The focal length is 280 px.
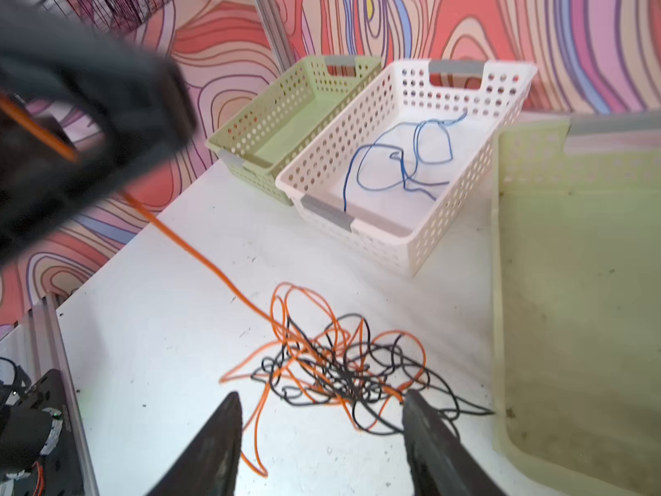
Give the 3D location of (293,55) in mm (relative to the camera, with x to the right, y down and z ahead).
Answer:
(-98, -465, 709)

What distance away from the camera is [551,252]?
29.8 centimetres

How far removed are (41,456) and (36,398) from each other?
98 mm

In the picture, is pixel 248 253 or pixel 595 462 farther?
pixel 248 253

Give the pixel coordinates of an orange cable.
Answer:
[202,261]

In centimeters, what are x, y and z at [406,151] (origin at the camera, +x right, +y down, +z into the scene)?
(12.0, -14.4, 44.6)

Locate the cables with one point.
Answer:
(336, 365)

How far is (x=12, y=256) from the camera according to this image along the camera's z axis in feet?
0.194

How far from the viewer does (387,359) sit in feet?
0.943

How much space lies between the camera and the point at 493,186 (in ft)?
0.878

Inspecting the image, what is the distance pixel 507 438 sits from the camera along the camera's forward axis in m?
0.165

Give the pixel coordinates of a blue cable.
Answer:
[405, 163]

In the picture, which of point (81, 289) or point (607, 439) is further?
point (81, 289)

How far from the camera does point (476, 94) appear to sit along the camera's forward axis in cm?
40.6

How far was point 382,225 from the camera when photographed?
1.249ft

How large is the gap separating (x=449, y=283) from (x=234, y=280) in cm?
29.1

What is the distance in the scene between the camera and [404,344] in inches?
11.46

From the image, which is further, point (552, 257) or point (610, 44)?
point (610, 44)

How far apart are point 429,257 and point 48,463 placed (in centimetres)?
51.5

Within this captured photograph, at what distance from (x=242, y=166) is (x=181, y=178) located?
307 mm
